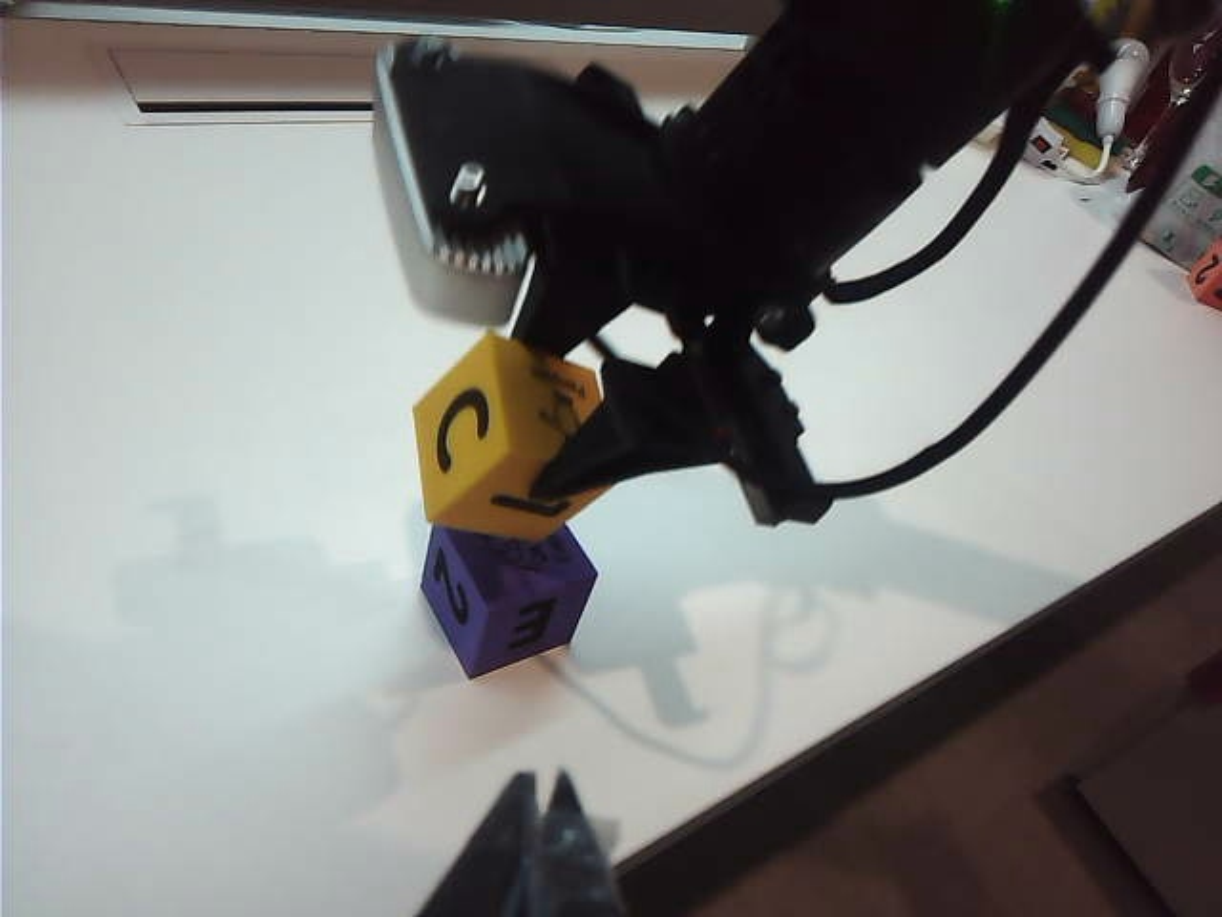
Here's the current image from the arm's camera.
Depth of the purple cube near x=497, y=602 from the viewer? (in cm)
33.1 centimeters.
